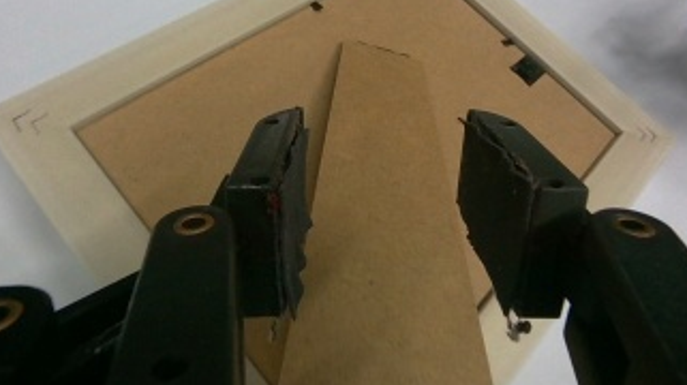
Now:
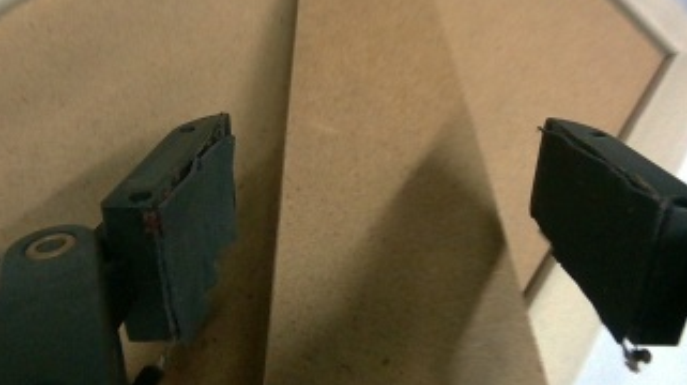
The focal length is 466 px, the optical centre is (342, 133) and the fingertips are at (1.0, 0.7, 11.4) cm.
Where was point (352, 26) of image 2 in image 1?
[369, 100]
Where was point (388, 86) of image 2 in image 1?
[389, 136]
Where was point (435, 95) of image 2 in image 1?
[421, 143]
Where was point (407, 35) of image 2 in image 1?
[406, 107]
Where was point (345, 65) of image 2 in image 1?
[362, 122]
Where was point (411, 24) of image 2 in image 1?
[410, 101]
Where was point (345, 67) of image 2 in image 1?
[362, 123]
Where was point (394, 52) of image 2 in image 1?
[396, 116]
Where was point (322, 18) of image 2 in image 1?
[349, 94]
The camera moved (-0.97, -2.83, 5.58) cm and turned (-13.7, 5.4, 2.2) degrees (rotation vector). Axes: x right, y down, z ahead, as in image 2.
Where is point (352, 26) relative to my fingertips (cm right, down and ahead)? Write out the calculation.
In image 1: (369, 100)
Lens distortion: small
Corrected for the turn = (369, 100) rotated by (13.7, -5.4, -2.2) degrees = (322, -16)
Disparity in y = -16 - 26 = -42 px
Pixels from centre = -16 - 133 = -149 px
Depth = (focal length · move down - pixels from centre · move ahead) / disparity = (466 · (-2.83) - (-149) · 5.58) / (-42) = (-1318.78 - (-831.42)) / (-42) = -487.36 / (-42) = 11.6 cm
Right of the camera = (x - centre x) · depth / focal length = (352 - 342) · 11.6 / 466 = 0.2 cm
Down from the camera = (y - centre y) · depth / focal length = (26 - 133) · 11.6 / 466 = -2.7 cm
Offset = (right, down, depth) - fingertips = (0.2, -2.7, 11.6) - (1.0, 0.7, 11.4) = (-0.8, -3.4, 0.2) cm
Between the fingers? no
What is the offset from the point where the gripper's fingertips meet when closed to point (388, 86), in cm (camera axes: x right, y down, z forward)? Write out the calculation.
In image 1: (389, 136)
Lens distortion: small
Corrected for the turn = (389, 136) rotated by (13.7, -5.4, -2.2) degrees = (343, 22)
Disparity in y = 22 - 86 = -64 px
Pixels from centre = 22 - 133 = -111 px
Depth = (focal length · move down - pixels from centre · move ahead) / disparity = (466 · (-2.83) - (-111) · 5.58) / (-64) = (-1318.78 - (-619.38)) / (-64) = -699.4 / (-64) = 10.9 cm
Right of the camera = (x - centre x) · depth / focal length = (388 - 342) · 10.9 / 466 = 1.1 cm
Down from the camera = (y - centre y) · depth / focal length = (86 - 133) · 10.9 / 466 = -1.1 cm
Offset = (right, down, depth) - fingertips = (1.1, -1.1, 10.9) - (1.0, 0.7, 11.4) = (0.1, -1.8, -0.5) cm
Between the fingers? no
